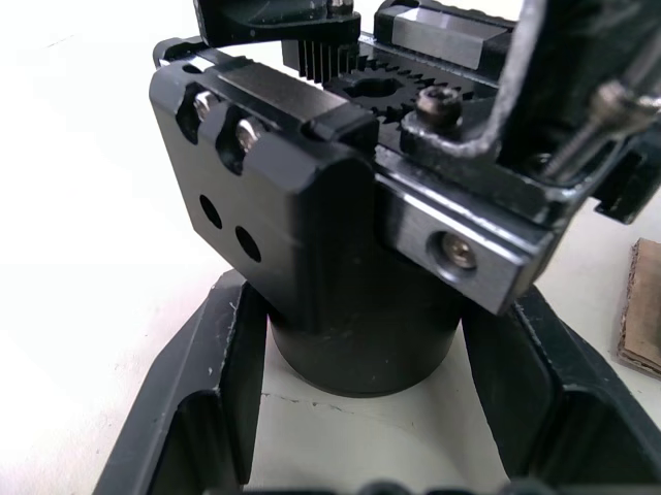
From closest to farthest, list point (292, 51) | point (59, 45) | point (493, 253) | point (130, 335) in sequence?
point (493, 253), point (292, 51), point (130, 335), point (59, 45)

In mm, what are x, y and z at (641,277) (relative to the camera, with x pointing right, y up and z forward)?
(85, -9, 109)

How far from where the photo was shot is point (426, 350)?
7.8cm

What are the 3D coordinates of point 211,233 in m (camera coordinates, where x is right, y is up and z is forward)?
(-0.020, 0.002, 0.068)

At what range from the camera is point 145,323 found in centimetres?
10.3

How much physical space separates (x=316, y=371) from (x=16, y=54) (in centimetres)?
25.8

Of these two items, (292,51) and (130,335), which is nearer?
(292,51)

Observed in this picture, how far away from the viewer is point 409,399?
0.09 m

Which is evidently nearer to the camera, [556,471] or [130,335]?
[556,471]

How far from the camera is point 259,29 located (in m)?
0.07

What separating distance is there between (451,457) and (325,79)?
0.265 ft

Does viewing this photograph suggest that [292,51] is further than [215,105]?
Yes

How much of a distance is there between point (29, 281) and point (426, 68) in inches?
4.55

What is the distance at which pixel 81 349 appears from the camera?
0.322 ft

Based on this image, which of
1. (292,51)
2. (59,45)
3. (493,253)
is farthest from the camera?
(59,45)

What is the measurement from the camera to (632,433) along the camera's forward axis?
53 mm

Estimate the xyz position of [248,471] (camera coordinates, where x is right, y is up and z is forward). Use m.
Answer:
(-0.014, -0.037, 0.067)

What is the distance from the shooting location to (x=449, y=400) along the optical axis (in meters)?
0.09

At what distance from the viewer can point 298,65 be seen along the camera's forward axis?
0.08m

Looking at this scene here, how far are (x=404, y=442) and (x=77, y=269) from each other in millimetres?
98

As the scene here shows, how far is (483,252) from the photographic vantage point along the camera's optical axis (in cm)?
4.9

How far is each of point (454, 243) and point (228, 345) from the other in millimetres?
36
